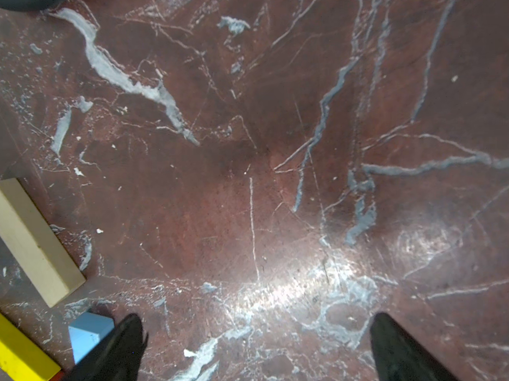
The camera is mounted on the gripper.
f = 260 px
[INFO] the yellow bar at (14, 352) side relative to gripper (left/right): left
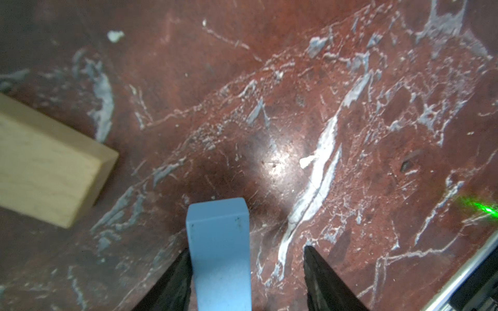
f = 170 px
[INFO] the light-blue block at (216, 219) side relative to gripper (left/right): left
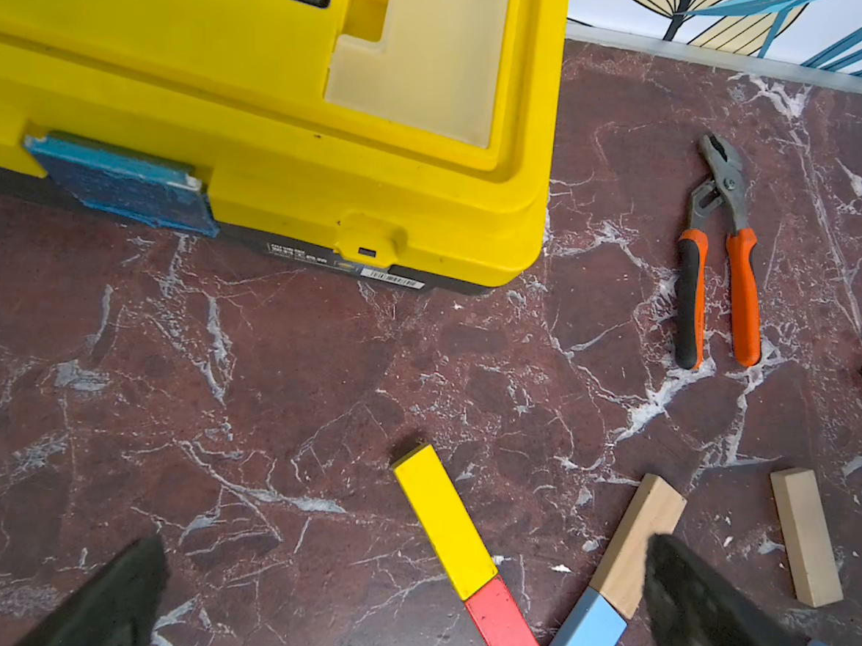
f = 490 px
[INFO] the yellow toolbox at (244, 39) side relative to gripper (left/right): left
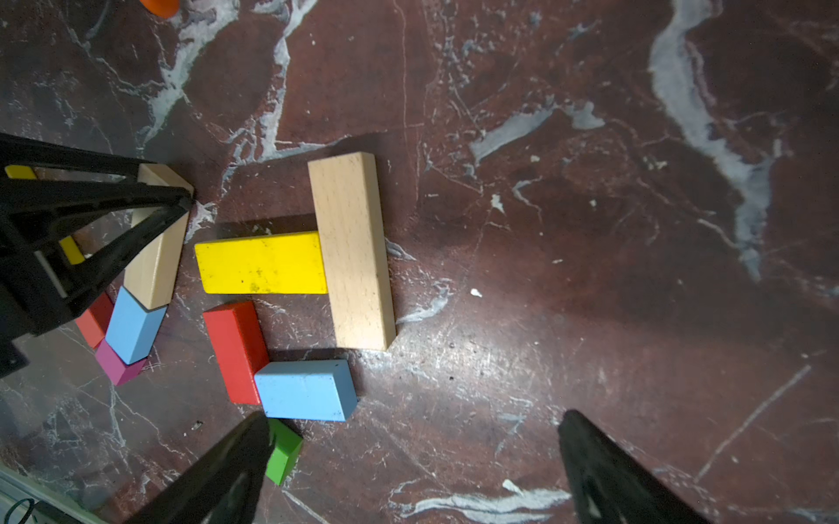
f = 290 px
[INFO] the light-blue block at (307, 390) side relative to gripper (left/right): left
